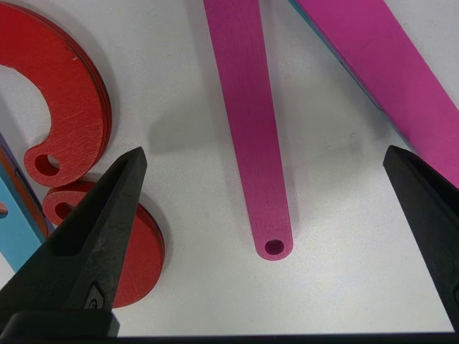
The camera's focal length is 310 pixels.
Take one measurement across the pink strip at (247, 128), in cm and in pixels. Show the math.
Real span ≈ 1.8 cm
Edges: (231, 132), (275, 122)
Span in pixels = √((275 − 231)² + (132 − 122)²) = 45 px
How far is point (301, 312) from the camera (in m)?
0.173
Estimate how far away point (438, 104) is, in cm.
11.9
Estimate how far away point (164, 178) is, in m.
0.137
